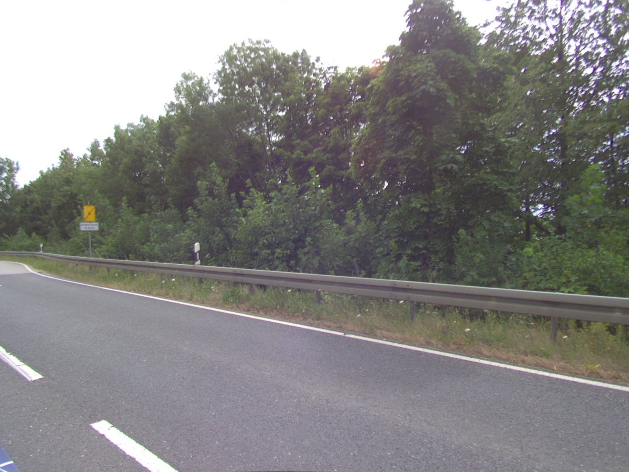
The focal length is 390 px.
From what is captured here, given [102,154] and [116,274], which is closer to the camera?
[116,274]

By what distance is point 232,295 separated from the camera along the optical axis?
29.0 feet

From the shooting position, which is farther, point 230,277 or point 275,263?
point 275,263

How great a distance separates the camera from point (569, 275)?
23.3ft

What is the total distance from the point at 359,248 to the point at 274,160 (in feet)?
43.1

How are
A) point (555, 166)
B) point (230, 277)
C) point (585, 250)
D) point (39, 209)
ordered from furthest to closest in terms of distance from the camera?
point (39, 209), point (555, 166), point (230, 277), point (585, 250)

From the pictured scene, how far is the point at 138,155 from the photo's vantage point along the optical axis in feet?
96.2

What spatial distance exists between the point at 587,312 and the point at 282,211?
26.8ft

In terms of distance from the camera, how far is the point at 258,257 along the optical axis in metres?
12.0

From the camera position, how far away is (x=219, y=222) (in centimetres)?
1491

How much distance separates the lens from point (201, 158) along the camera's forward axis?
2207 cm

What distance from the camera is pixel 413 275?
8239mm

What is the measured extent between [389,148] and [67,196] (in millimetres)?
41287

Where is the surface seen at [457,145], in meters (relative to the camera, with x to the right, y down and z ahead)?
(2.88, -1.79, 8.24)

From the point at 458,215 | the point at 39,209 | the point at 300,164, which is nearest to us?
the point at 458,215

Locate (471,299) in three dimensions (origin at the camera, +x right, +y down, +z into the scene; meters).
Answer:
(2.25, 0.88, 5.84)

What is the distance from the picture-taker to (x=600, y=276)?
702 centimetres

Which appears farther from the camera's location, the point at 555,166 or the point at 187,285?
the point at 555,166

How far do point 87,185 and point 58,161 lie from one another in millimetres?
20955

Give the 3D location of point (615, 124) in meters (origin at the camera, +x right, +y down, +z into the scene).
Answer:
(7.67, -2.79, 10.68)

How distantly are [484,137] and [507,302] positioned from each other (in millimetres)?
4270

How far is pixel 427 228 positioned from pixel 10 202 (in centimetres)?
5091

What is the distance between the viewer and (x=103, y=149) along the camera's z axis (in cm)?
3109
